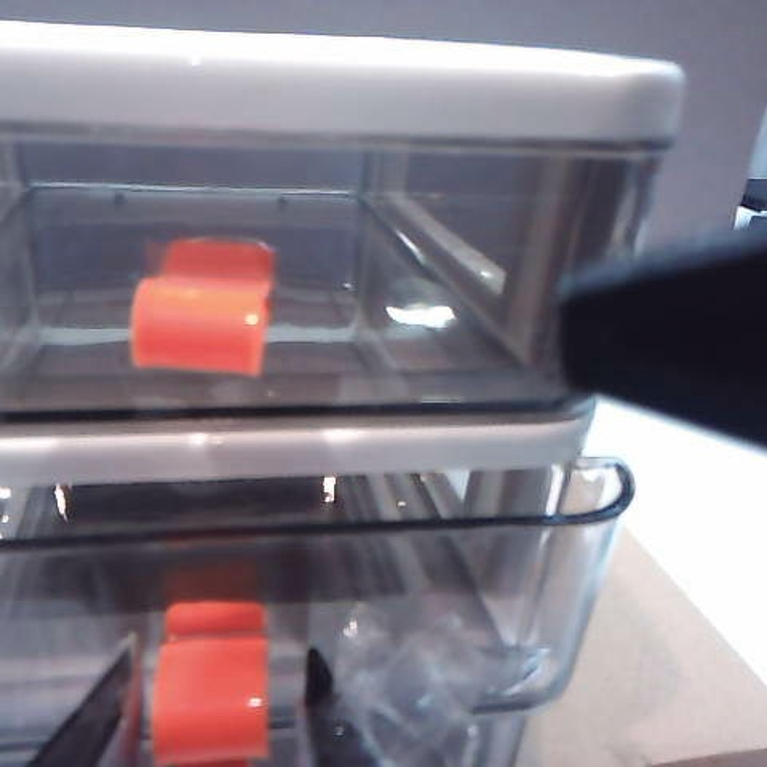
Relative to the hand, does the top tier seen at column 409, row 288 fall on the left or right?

right

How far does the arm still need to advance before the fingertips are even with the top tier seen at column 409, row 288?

1.4 inches

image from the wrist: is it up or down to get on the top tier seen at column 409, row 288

up

